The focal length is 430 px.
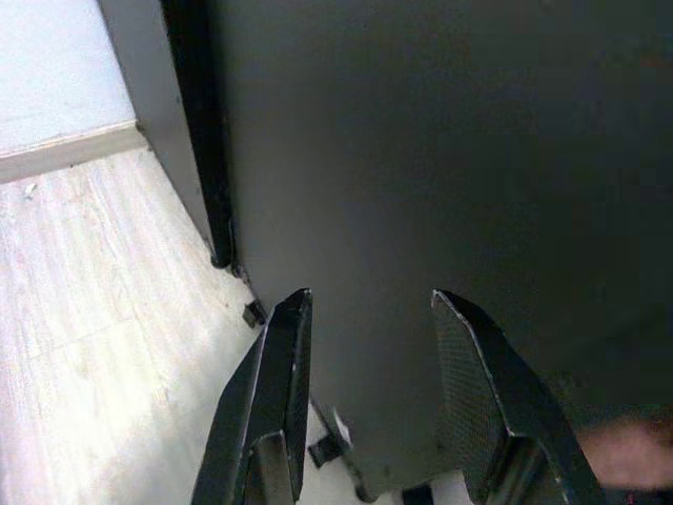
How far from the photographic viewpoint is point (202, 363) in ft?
2.657

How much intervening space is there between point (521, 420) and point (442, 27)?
0.175 metres

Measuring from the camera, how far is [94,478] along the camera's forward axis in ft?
2.276

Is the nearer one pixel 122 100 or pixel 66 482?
pixel 66 482

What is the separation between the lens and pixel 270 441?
67 mm

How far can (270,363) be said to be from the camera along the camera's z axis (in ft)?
0.261

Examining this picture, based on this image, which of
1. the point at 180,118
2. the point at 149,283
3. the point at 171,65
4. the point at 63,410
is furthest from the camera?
the point at 149,283

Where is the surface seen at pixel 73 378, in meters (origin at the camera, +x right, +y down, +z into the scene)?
(-0.474, 0.226, 0.774)

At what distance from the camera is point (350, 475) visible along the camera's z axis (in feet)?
2.303

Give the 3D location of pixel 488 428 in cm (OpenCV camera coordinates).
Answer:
(2.6, 3.1, 7.5)

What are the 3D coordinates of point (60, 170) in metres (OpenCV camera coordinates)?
(-0.660, -0.193, 1.025)

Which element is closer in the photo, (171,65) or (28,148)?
(171,65)

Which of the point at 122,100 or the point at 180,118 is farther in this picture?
the point at 122,100

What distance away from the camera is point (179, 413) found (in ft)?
2.473

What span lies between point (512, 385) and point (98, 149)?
3.843 feet

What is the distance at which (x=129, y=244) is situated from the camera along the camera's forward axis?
3.086 ft

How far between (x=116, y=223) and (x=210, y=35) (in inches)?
25.06

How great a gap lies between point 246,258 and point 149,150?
54.7 centimetres

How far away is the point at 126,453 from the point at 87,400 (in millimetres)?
124

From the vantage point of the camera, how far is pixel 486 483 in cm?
7.7

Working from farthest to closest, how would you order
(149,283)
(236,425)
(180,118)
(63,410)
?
(149,283), (63,410), (180,118), (236,425)

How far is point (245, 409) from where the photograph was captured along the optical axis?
7.1cm

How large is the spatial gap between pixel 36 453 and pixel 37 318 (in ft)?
0.815
